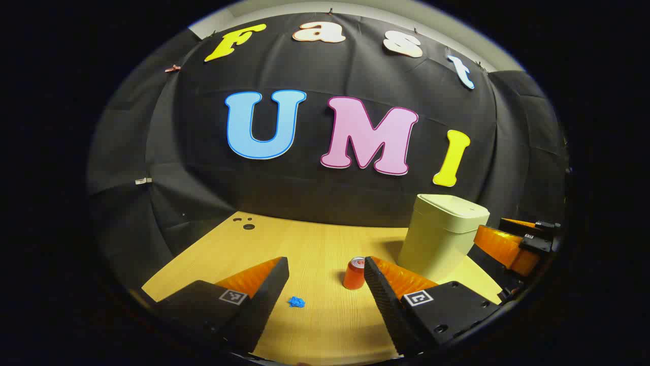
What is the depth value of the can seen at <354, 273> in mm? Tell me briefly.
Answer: Around 351 mm.
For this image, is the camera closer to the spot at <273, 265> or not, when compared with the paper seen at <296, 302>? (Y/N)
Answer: Y
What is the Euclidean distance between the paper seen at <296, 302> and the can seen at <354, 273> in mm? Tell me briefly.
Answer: Best guess: 169 mm.
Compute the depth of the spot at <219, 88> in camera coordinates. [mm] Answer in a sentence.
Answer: The spot at <219, 88> sits about 477 mm away.
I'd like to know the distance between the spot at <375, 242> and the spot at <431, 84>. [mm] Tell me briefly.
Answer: About 827 mm.
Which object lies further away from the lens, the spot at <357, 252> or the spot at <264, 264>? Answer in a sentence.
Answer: The spot at <357, 252> is deeper.
